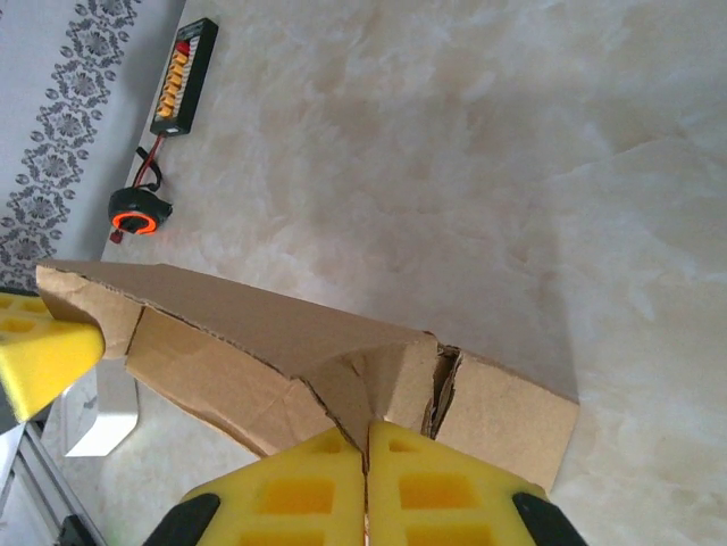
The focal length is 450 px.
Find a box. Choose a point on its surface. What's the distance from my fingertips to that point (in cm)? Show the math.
Where the fingertips would meet: pixel (366, 446), depth ≈ 9.3 cm
Box: pixel (390, 372), depth ≈ 10.6 cm
Ahead = object depth − fingertip depth = 10.6 − 9.3 = 1.3 cm
Right of the fingertips ≈ 0.6 cm
Down from the fingertips ≈ -1.3 cm
Straight-line distance = √(ahead² + right² + down²) = √(1.3² + 0.6² + (-1.3)²) = 1.9 cm
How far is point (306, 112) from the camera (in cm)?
40.8
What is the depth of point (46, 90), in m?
0.581
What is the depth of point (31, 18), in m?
0.556
